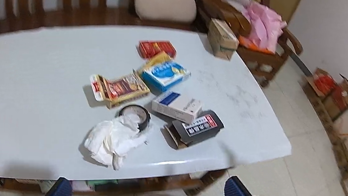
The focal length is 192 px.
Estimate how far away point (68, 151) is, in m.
0.302
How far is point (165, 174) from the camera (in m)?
0.315
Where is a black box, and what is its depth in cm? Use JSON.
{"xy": [196, 129], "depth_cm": 33.5}
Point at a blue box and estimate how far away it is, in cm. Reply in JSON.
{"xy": [166, 73], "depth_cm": 40.0}
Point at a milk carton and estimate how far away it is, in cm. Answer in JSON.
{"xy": [223, 38], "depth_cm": 47.7}
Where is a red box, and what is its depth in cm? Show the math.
Pixel: (156, 48)
Endpoints: (137, 50), (175, 50)
Apparent span = 175 - 137 = 38 px
Real span ≈ 10.0 cm
Depth = focal length × real span / apparent span = 192 × 10.0 / 38 = 50.5 cm
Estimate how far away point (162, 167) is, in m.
0.317
